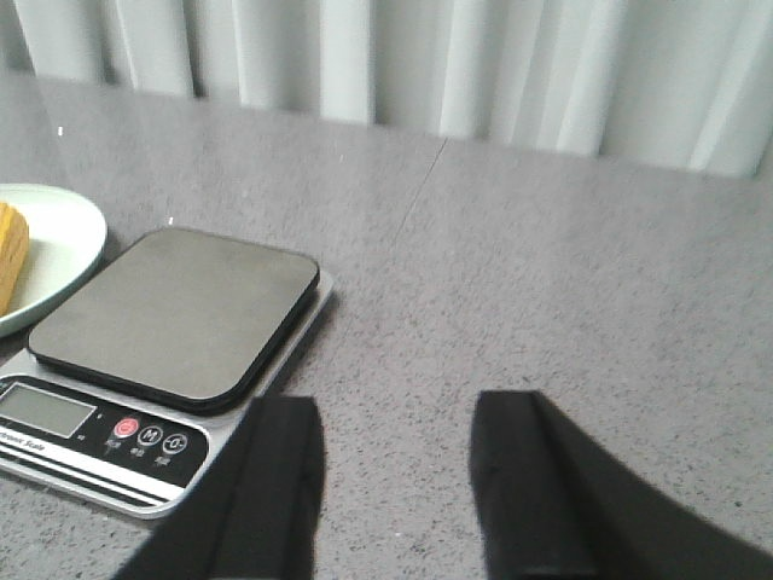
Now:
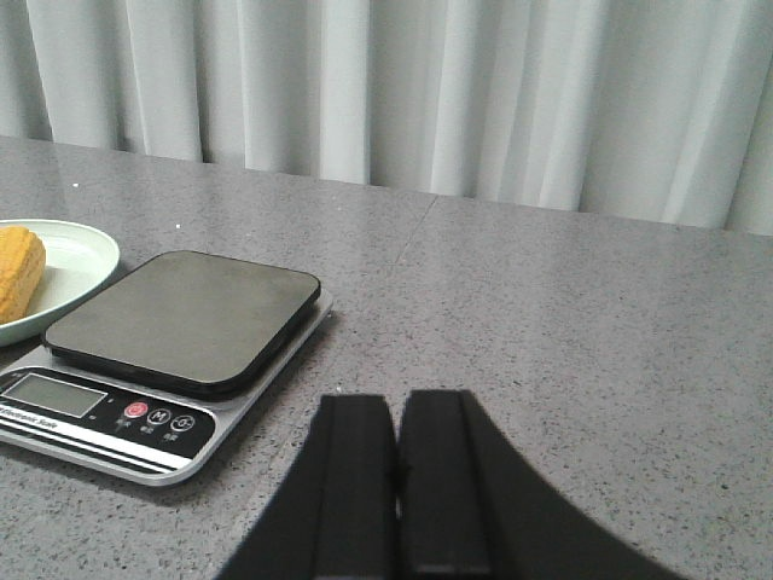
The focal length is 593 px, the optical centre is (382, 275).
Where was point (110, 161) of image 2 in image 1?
[95, 99]
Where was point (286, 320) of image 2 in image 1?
[282, 318]
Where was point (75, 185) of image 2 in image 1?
[59, 131]
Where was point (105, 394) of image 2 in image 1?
[94, 408]
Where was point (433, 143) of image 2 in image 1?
[442, 79]
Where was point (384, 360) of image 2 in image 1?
[387, 352]
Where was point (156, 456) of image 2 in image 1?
[147, 484]
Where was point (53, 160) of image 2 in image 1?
[35, 98]
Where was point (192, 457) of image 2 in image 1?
[185, 485]
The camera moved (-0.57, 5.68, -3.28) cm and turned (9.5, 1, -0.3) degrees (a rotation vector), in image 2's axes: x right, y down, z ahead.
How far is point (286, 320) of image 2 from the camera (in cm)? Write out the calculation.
Same point in image 1: (282, 318)
Lens distortion: small
With the camera's turn undone = (282, 318) rotated by (-9.5, -1, 0.3) degrees = (268, 419)
Disparity in y = 419 - 320 = 99 px
Pixels from centre = 419 - 275 = 144 px
Depth = (focal length * move down - pixels from centre * move ahead) / disparity = (593 * 5.68 - 144 * (-3.28)) / 99 = (3368.24 - (-472.32)) / 99 = 3840.56 / 99 = 38.8 cm
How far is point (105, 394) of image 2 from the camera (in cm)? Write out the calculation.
Same point in image 1: (94, 408)
Lens distortion: small
With the camera's turn undone = (94, 408) rotated by (-9.5, -1, 0.3) degrees = (64, 516)
Disparity in y = 516 - 394 = 122 px
Pixels from centre = 516 - 275 = 241 px
Depth = (focal length * move down - pixels from centre * move ahead) / disparity = (593 * 5.68 - 241 * (-3.28)) / 122 = (3368.24 - (-790.48)) / 122 = 4158.72 / 122 = 34.1 cm
